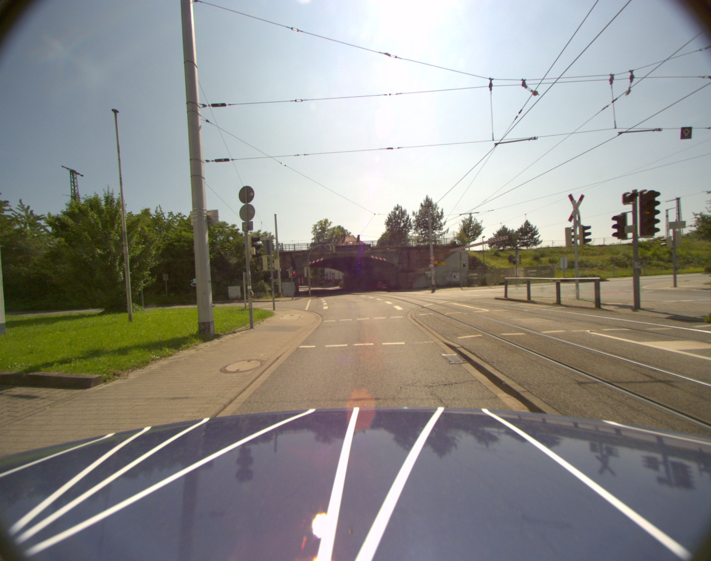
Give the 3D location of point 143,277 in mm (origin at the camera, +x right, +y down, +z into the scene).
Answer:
(-11023, -288, 12892)

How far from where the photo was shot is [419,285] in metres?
34.1

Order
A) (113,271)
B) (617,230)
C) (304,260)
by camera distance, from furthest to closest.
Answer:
(304,260), (113,271), (617,230)

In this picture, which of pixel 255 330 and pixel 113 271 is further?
pixel 113 271

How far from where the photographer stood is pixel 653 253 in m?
41.3

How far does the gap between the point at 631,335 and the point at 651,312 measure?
3914mm

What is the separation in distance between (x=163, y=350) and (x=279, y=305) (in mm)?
14340

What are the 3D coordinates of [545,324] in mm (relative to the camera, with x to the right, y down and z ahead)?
(5518, 1203, 7305)

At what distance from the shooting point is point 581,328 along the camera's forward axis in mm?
6550

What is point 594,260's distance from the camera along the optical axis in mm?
41330

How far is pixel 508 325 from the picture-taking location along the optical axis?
749cm

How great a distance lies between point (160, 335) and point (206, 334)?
4.71 ft

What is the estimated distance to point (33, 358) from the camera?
4.75 meters

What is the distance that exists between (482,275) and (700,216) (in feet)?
77.6

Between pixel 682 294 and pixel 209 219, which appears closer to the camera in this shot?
pixel 209 219

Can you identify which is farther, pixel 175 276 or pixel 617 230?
pixel 175 276

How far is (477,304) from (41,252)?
41.8 metres

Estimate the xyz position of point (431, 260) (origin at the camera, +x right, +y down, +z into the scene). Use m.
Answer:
(10.21, -3.09, 34.38)

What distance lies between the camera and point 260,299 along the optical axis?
83.6ft

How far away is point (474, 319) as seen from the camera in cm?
891

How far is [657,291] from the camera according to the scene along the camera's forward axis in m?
13.8

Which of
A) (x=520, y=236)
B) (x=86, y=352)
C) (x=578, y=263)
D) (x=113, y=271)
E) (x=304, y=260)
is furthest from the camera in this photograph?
(x=520, y=236)

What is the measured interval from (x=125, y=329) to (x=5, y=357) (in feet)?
8.99
